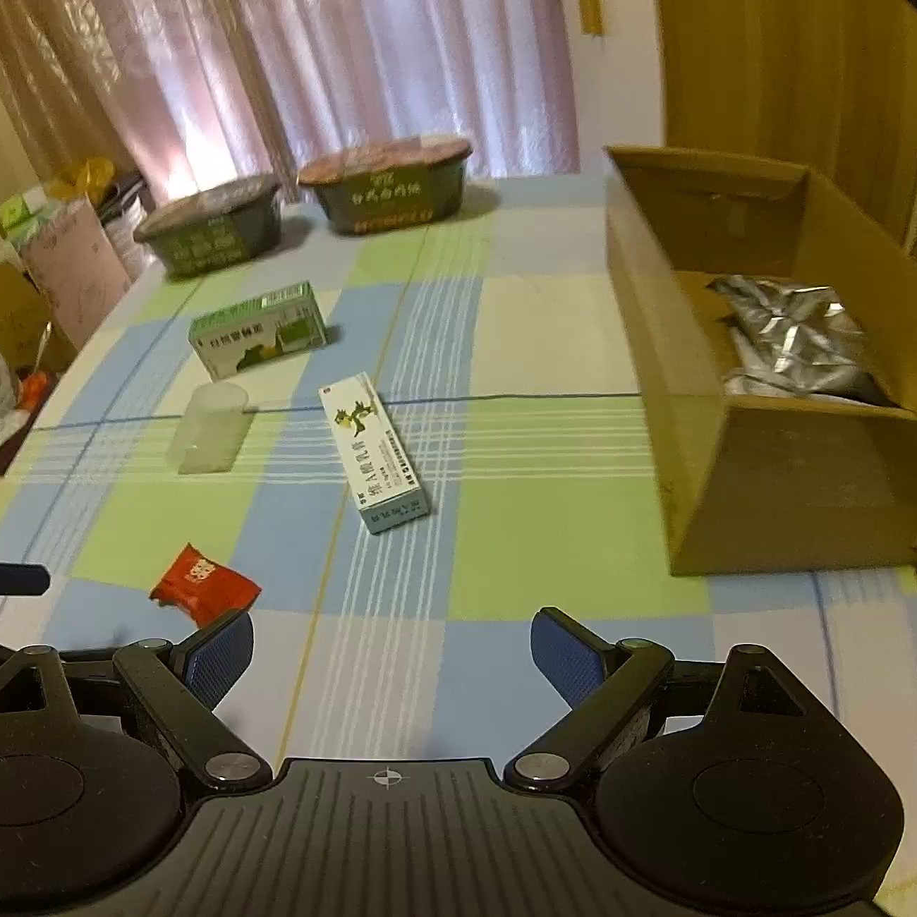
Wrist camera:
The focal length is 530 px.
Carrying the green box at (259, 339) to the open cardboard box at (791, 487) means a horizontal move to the right in the frame.
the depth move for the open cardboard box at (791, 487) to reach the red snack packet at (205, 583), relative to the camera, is farther
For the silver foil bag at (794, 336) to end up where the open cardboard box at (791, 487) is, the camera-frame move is 10.9 cm left, 10.9 cm down and 9.6 cm back.
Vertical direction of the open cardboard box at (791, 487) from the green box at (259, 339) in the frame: down
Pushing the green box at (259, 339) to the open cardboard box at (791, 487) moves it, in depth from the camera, closer
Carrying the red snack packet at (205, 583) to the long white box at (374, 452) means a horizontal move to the right in the frame.
